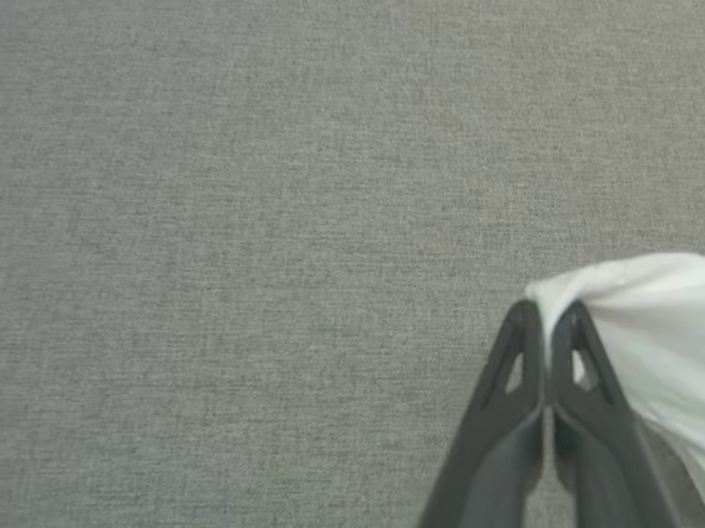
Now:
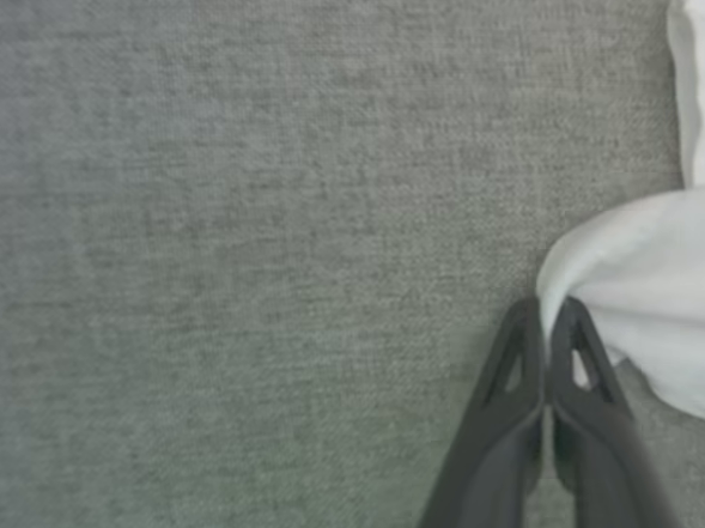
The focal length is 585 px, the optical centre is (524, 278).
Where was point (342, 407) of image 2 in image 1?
out of view
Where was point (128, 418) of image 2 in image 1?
out of view
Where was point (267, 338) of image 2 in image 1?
out of view
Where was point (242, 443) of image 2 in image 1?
out of view
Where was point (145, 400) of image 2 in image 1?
out of view
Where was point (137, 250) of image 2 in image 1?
out of view
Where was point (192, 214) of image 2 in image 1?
[297, 519]
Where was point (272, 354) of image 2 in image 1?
out of view
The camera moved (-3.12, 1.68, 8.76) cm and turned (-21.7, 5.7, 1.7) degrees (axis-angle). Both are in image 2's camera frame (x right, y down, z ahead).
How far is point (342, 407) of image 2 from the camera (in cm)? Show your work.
Match in image 1: out of view, so can't triangulate
Estimated depth ≈ 9.9 cm
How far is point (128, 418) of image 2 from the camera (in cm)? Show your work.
Match in image 1: out of view, so can't triangulate
Estimated depth ≈ 9.2 cm
